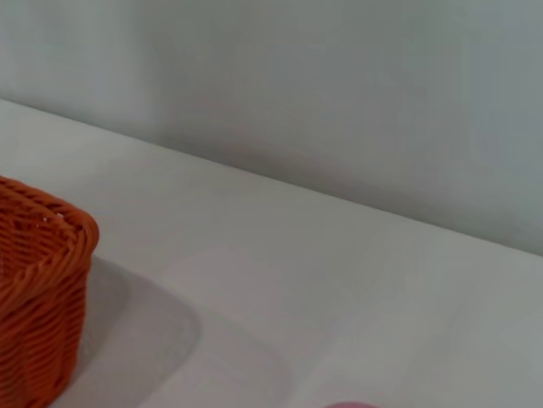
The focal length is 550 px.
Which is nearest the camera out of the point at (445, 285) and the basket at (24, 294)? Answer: the basket at (24, 294)
